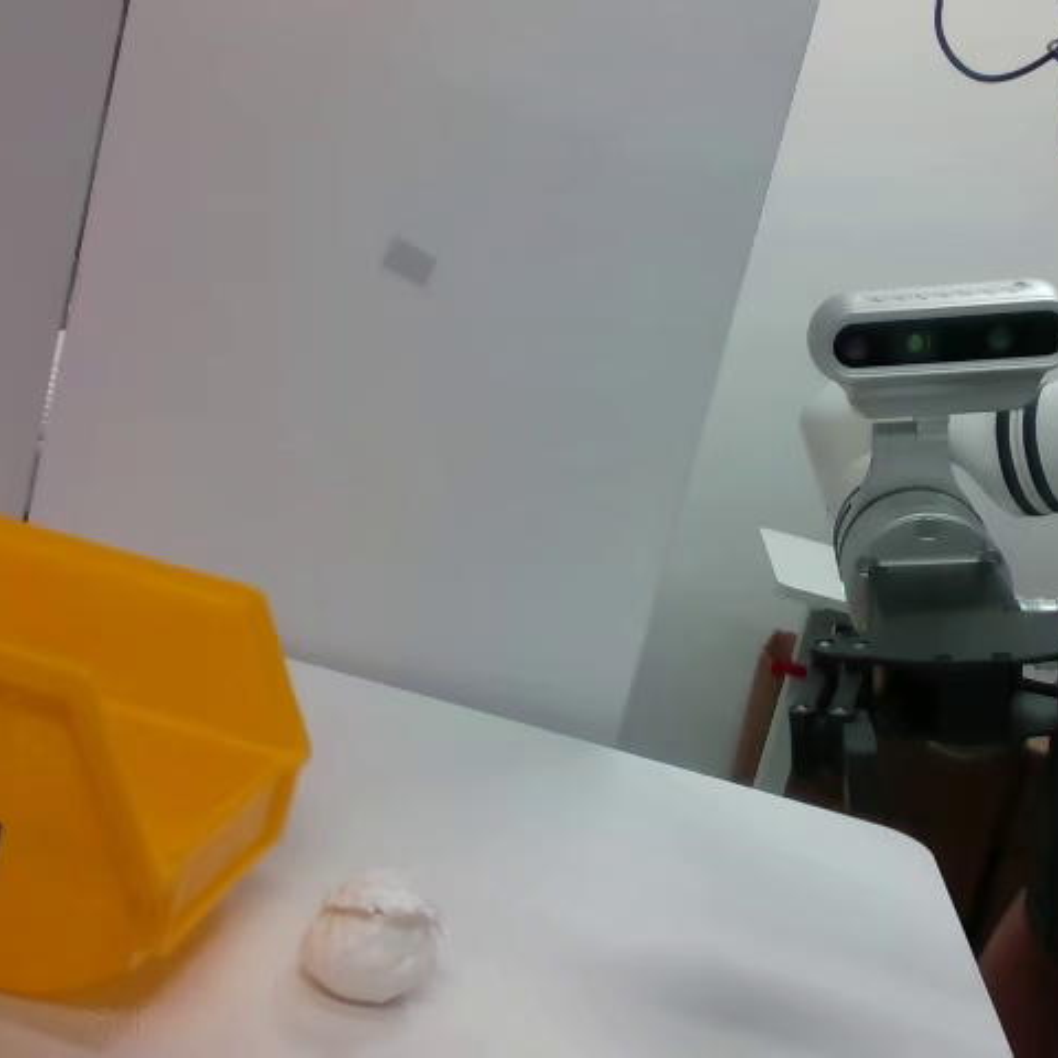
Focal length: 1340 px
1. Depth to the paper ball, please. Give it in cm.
47.8
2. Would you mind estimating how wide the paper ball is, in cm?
4.4
